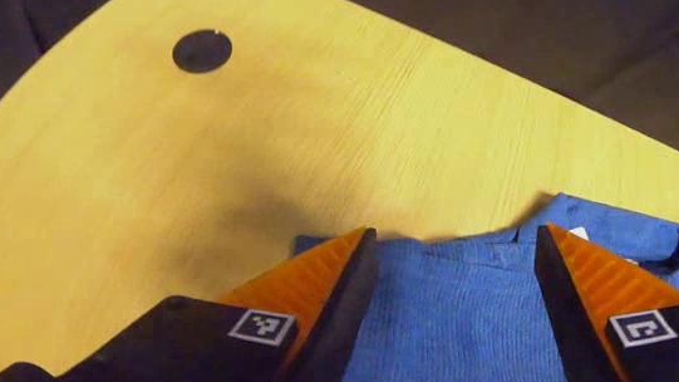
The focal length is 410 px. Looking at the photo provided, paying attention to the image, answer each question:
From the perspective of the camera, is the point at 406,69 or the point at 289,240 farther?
the point at 406,69

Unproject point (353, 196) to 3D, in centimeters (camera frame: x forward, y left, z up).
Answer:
(31.3, -1.0, -0.5)

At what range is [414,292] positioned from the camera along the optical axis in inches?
10.31

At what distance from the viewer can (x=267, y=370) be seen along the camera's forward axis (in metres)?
0.077

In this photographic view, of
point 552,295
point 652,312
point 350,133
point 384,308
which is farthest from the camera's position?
point 350,133

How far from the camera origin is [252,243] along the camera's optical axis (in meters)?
0.289

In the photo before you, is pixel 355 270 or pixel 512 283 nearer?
pixel 355 270

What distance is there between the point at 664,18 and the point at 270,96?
354mm

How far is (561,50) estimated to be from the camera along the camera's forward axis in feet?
1.017

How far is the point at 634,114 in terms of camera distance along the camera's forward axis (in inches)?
13.48

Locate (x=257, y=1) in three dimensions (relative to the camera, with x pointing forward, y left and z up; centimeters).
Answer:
(39.4, 10.2, 22.5)

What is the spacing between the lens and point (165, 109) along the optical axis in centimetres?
32.7

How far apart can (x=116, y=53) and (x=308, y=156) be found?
238mm

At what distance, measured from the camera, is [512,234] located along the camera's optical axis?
0.295 meters

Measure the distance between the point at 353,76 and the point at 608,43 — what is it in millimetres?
243

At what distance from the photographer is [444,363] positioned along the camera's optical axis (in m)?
0.234

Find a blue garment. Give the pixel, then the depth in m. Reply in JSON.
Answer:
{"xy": [454, 365], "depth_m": 0.234}

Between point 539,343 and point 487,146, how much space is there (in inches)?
7.99
